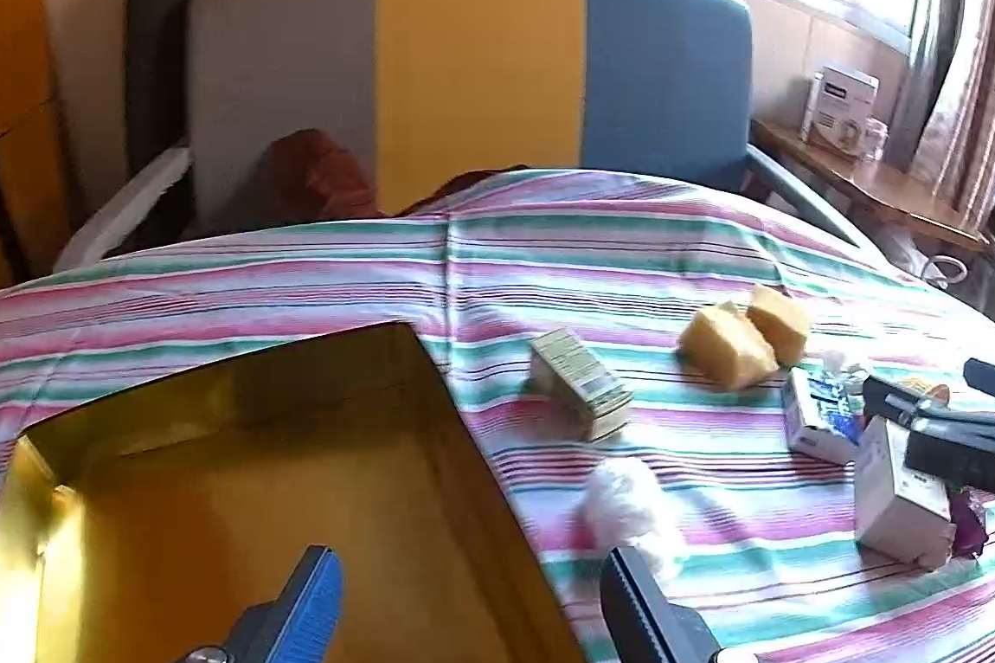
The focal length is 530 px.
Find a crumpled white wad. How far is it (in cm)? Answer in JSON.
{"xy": [630, 510], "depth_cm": 24.6}
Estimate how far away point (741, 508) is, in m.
0.292
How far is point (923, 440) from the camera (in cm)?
14.2
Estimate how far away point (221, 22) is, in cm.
72.2
